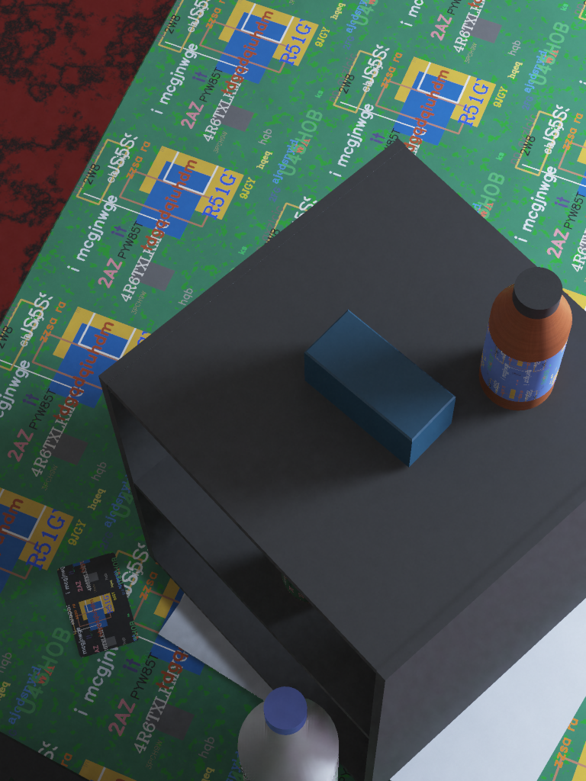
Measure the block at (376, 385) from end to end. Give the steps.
Actual size ≈ 10.4 cm
Endpoints: (319, 337), (437, 436)
Size in pixels = √((437 - 319)² + (436 - 337)²) = 154 px
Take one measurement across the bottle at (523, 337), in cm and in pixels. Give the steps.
Actual size ≈ 5.1 cm
Endpoints: (487, 328), (565, 348)
Size in pixels = √((565 - 487)² + (348 - 328)²) = 81 px
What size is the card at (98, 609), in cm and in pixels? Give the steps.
Actual size ≈ 8.5 cm
Endpoints: (84, 560), (109, 648)
Size in pixels = √((109 - 84)² + (648 - 560)²) = 91 px
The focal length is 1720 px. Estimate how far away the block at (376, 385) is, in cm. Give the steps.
Depth = focal length · actual size / size in pixels = 1720 · 10.4 / 154 = 116.2 cm
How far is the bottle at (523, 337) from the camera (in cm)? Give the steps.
Depth = focal length · actual size / size in pixels = 1720 · 5.1 / 81 = 108.3 cm
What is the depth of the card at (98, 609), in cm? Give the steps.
Depth = focal length · actual size / size in pixels = 1720 · 8.5 / 91 = 160.7 cm
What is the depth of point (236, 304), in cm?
121.6
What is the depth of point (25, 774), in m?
1.462
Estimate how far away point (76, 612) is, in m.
1.529
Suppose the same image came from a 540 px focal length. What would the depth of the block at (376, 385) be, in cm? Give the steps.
Depth = focal length · actual size / size in pixels = 540 · 10.4 / 154 = 36.5 cm
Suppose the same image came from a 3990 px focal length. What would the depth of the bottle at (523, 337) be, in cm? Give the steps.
Depth = focal length · actual size / size in pixels = 3990 · 5.1 / 81 = 251.2 cm
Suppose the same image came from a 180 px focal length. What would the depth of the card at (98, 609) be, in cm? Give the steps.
Depth = focal length · actual size / size in pixels = 180 · 8.5 / 91 = 16.8 cm
